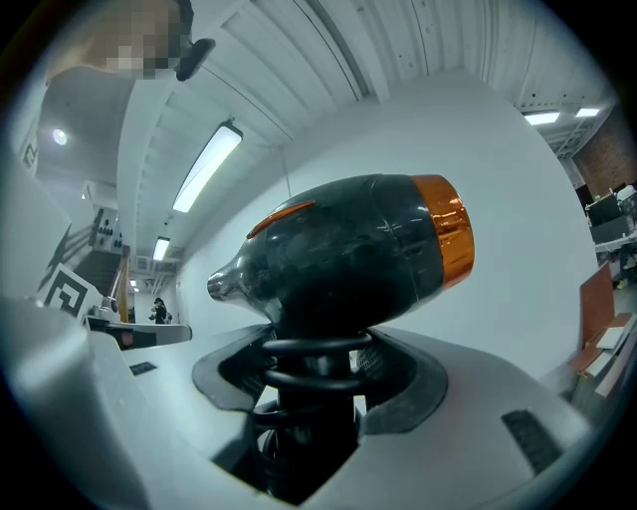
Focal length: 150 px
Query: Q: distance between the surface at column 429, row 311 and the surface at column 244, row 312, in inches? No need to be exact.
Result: Approximately 59 inches.
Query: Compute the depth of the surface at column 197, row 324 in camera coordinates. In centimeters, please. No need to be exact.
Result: 208 centimeters from the camera.
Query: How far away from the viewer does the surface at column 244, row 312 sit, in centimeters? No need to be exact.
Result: Its depth is about 133 centimeters.
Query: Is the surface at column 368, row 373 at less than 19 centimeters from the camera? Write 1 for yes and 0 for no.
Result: 1
